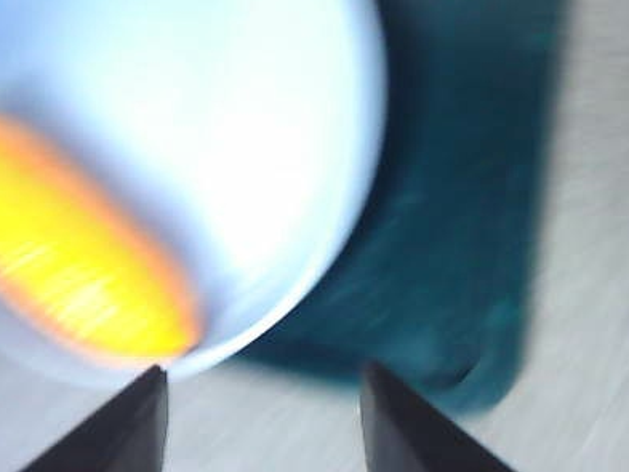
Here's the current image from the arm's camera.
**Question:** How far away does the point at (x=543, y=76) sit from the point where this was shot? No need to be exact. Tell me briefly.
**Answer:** I'd estimate 230 mm.

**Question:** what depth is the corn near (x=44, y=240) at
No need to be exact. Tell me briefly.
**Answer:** I'd estimate 245 mm.

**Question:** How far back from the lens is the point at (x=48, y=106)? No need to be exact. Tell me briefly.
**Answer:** 292 mm or so.

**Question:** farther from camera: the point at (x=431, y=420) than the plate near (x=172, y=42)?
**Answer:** No.

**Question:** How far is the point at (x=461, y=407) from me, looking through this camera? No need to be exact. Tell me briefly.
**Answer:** It's about 239 mm away.

